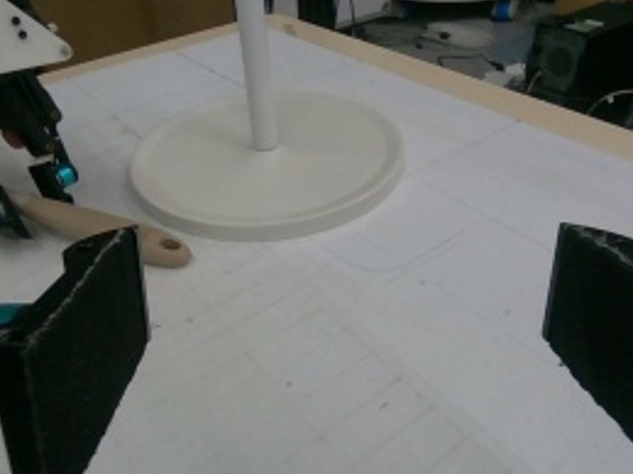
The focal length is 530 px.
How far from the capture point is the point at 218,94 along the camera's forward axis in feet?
1.734

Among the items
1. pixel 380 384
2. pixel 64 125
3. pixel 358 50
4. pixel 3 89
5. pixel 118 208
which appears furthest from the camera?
pixel 358 50

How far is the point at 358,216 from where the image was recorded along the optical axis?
34.8 cm

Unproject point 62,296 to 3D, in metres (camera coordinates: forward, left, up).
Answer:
(0.070, 0.034, -0.008)

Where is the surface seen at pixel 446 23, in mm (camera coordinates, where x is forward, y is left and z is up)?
(2836, -681, 1134)

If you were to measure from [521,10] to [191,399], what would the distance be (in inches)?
127.72

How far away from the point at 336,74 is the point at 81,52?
159.0 cm

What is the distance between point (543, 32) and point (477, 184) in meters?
1.459

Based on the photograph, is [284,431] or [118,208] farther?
[118,208]

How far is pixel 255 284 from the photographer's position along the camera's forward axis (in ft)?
0.986

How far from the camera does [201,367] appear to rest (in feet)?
0.837

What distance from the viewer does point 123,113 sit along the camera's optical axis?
498 millimetres

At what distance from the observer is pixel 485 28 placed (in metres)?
2.759

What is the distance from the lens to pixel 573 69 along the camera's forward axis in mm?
1559

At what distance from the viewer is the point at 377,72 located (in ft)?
1.799

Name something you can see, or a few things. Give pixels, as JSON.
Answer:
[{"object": "handle", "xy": [96, 223]}]

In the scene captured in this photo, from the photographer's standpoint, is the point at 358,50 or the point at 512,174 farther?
the point at 358,50

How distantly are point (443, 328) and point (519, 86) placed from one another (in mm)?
1683
